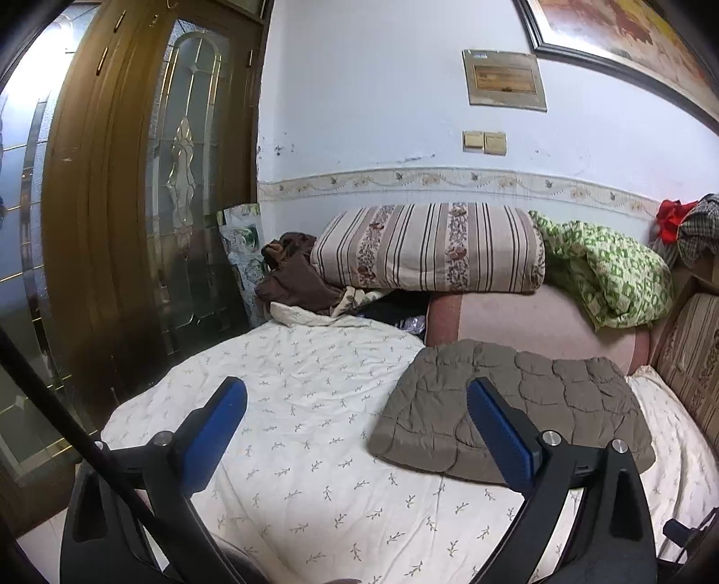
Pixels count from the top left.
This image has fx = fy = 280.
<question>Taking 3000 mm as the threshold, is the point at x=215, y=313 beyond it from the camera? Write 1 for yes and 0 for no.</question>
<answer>0</answer>
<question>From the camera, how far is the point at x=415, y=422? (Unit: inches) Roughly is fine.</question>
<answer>15 in.</answer>
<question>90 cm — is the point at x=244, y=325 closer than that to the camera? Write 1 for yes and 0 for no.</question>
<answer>0</answer>
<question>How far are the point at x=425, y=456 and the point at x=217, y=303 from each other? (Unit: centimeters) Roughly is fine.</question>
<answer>107 cm.</answer>
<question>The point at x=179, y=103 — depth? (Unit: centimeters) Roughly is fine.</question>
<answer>71 cm.</answer>
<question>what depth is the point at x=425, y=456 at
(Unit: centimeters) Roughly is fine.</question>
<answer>35 cm.</answer>
